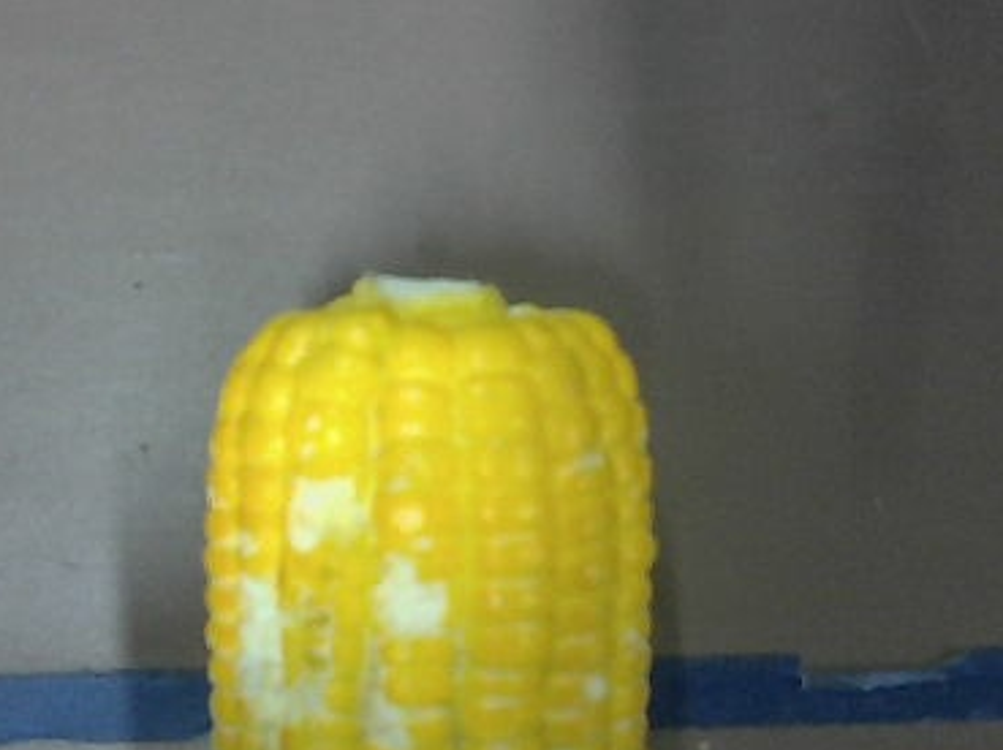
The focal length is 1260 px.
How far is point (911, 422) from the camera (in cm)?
16.9
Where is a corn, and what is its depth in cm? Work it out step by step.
Position in the image: (430, 550)
Edges: (210, 648), (648, 648)
Size in the image = 648 - 210 = 438 px
Actual size ≈ 4.8 cm
Distance = focal length × actual size / size in the image = 1260 × 4.8 / 438 = 13.8 cm
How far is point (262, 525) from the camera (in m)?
0.132
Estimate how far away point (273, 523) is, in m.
0.132
